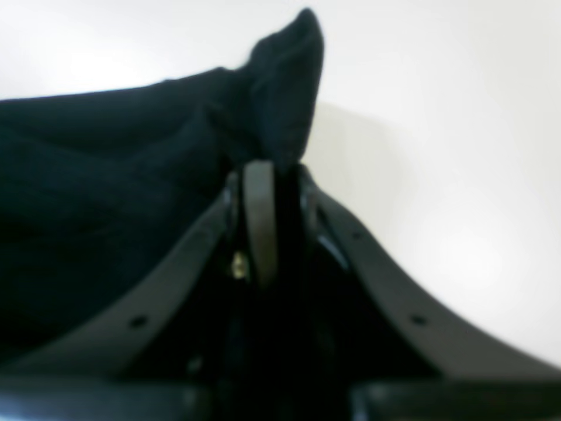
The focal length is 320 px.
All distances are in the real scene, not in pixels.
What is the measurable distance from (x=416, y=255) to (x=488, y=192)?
0.04 m

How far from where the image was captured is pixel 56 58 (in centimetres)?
16.2

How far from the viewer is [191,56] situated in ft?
0.53

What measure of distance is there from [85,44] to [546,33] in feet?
0.75

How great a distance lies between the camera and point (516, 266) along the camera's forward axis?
138 mm

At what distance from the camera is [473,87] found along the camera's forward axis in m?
0.15

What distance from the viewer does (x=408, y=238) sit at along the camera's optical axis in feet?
0.46

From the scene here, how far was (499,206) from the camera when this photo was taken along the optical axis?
0.14 meters

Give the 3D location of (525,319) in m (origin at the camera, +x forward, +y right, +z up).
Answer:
(0.136, 0.105, -0.047)

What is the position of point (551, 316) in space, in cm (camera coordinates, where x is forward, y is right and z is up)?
(13.6, 11.7, -4.6)

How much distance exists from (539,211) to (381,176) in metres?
0.07

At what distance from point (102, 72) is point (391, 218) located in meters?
0.16

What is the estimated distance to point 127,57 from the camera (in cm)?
16.2

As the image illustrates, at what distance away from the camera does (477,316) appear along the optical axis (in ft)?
0.45

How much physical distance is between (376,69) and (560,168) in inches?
3.70

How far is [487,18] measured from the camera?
155mm

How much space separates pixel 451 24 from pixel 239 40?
104 mm

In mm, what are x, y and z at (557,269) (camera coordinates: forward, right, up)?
(137, 120, -26)
